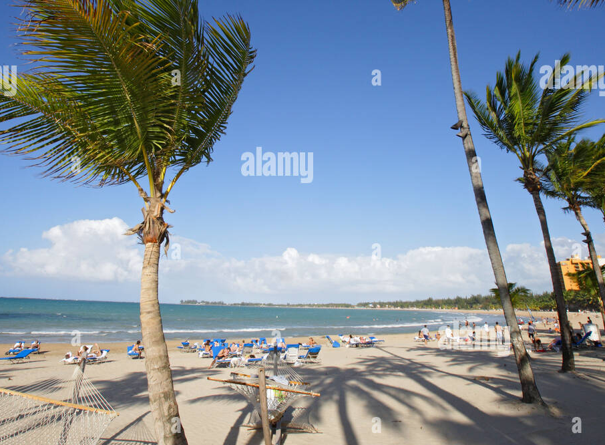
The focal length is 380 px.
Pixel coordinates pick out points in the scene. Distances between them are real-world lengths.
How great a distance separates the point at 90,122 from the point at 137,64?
32.9 inches

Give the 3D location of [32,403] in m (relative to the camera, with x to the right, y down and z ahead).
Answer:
(-4.48, 2.96, 6.26)

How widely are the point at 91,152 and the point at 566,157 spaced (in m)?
16.9

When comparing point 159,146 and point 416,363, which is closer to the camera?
point 159,146

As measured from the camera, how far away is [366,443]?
7.11 meters

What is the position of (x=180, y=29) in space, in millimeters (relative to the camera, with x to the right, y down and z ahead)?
(-1280, -2019, 3785)

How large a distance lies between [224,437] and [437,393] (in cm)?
589

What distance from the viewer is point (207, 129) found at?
455 cm

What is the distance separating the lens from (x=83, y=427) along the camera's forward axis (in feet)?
18.4

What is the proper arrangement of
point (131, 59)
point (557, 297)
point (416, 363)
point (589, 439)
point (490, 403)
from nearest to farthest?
point (131, 59) < point (589, 439) < point (490, 403) < point (557, 297) < point (416, 363)

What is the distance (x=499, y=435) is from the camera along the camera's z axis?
7.19m

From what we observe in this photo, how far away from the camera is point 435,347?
25.8 meters

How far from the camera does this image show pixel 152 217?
3.95 meters

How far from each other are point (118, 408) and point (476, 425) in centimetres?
797

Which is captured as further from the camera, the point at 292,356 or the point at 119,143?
the point at 292,356

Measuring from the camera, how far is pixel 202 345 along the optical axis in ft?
77.5

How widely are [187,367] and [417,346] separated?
52.3 feet

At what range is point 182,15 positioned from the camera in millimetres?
3712

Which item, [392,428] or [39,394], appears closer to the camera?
[392,428]

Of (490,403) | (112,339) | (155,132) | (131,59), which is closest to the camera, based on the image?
(131,59)

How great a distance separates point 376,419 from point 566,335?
858 centimetres

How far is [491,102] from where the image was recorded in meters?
12.2

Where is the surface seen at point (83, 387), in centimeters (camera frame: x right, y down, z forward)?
(-344, 256, 597)
